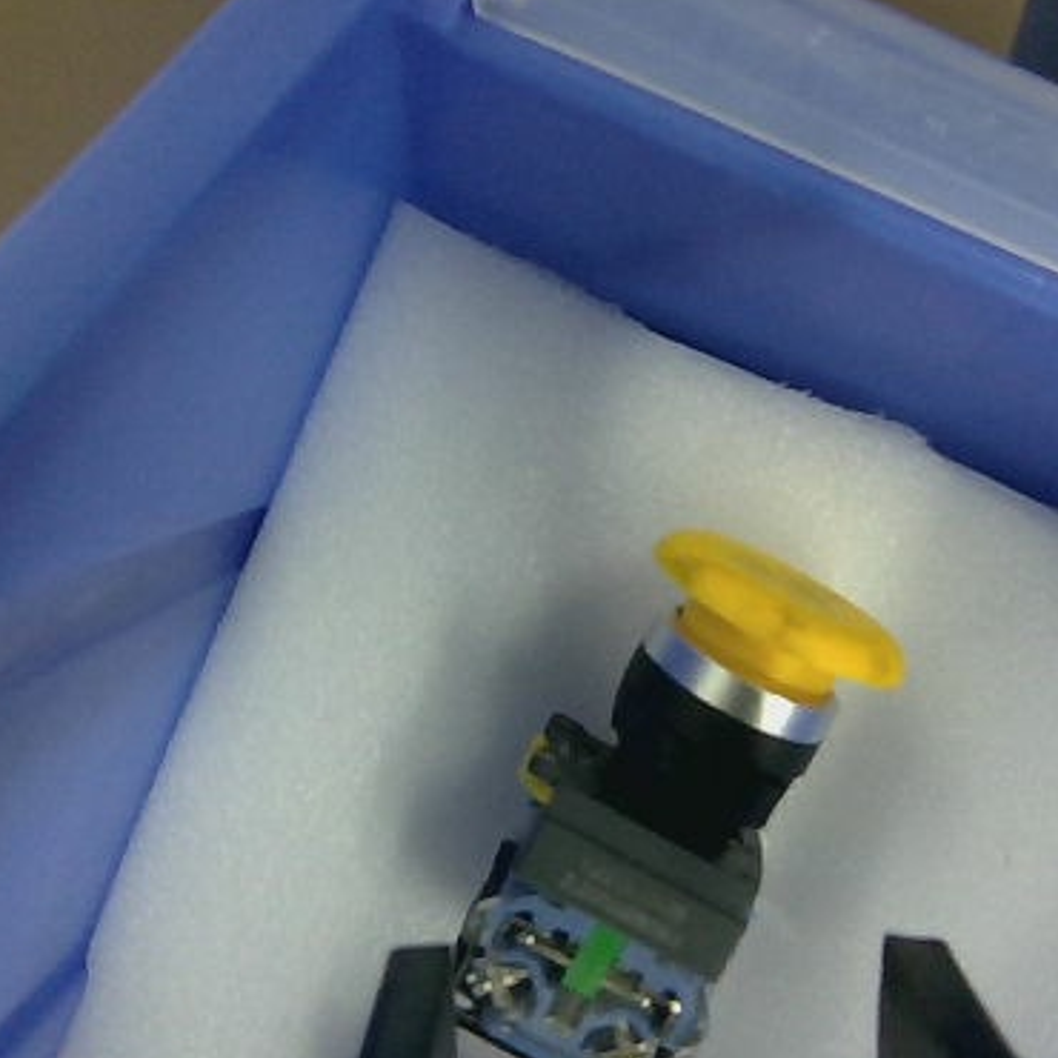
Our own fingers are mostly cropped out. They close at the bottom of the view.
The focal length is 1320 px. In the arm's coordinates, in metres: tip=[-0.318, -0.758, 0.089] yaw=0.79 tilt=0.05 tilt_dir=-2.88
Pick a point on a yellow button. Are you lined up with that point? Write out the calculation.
Yellow button: pixel (690, 833)
Where the gripper would land: (662, 930)
Offset right in the image ≈ 0.004 m
Offset up in the image ≈ 0.013 m
Image right, in the arm's axes = (cos(yaw), sin(yaw)) = (cos(0.79), sin(0.79)) = (0.704, 0.710)
Image up, in the arm's axes = (-sin(yaw), cos(yaw)) = (-0.710, 0.704)
Move = offset right * image right + offset up * image up = 0.004 * (0.704, 0.710) + 0.013 * (-0.710, 0.704) = (-0.006, 0.012) m
New position = tip + move = (-0.318, -0.758) + (-0.006, 0.012) = (-0.324, -0.746) m
Length of the move = sqrt((-0.006)^2 + 0.012^2) = 0.013 m
Lined up (within 0.02 m)? 0.013 < 0.02, so yes
